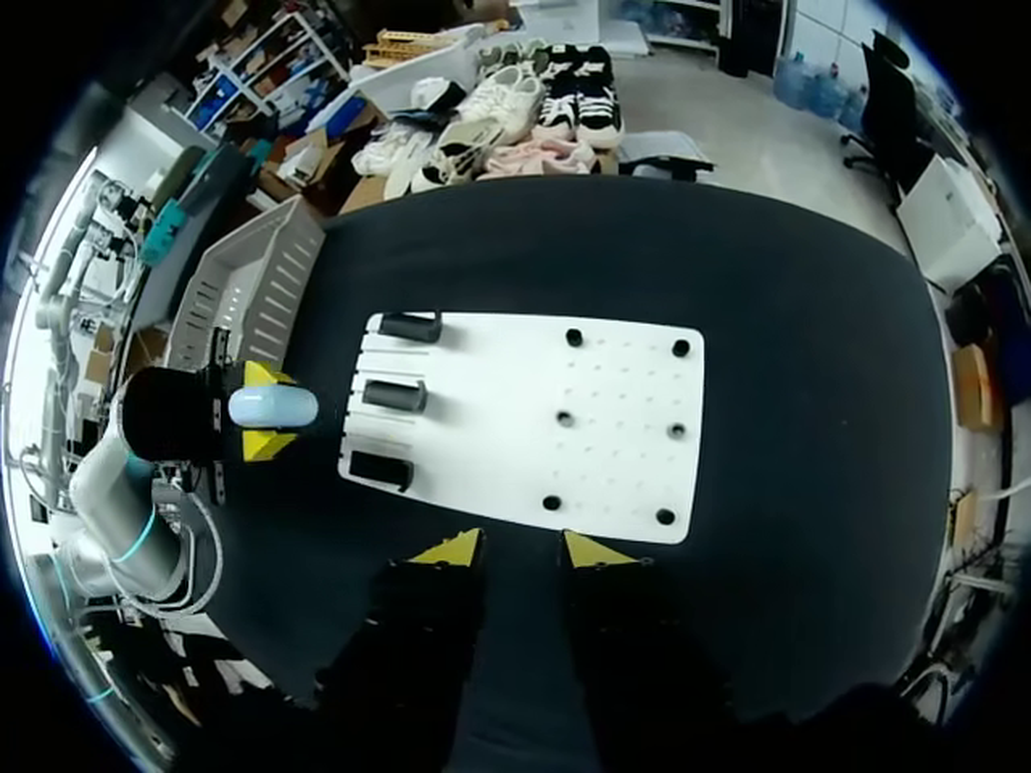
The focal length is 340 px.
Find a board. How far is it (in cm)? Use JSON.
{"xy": [621, 467], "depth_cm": 22.8}
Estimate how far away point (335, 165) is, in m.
1.175
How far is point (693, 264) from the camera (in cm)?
24.9
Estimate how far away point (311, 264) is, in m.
0.361
